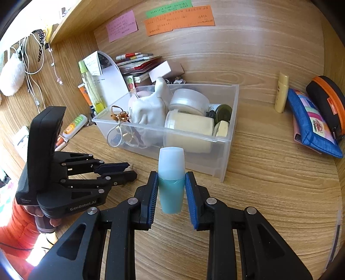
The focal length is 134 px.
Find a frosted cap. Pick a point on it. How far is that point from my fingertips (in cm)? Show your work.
Where the fingertips would meet: at (171, 179), depth ~ 12.9 cm
Frosted cap: at (172, 163), depth ~ 11.6 cm
Forward = object depth - fingertip depth = 11.6 - 12.9 = -1.3 cm
Right of the fingertips ~ 0.0 cm
Down from the fingertips ~ -1.9 cm
Straight-line distance = sqrt(forward**2 + right**2 + down**2) = sqrt((-1.3)**2 + 0.0**2 + (-1.9)**2) = 2.3 cm
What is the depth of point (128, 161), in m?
0.237
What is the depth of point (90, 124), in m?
0.395
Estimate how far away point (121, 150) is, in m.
0.263
